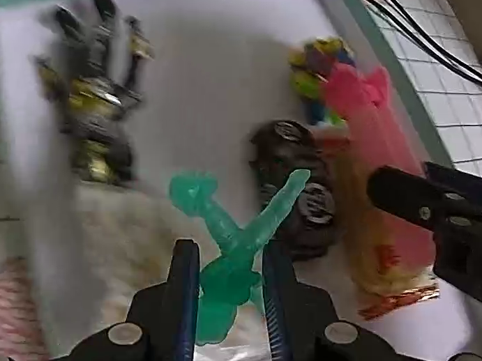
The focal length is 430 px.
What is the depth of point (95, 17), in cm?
22.4
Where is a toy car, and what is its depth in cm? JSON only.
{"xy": [283, 144], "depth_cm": 21.0}
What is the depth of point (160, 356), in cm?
7.5
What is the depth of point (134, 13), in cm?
24.3
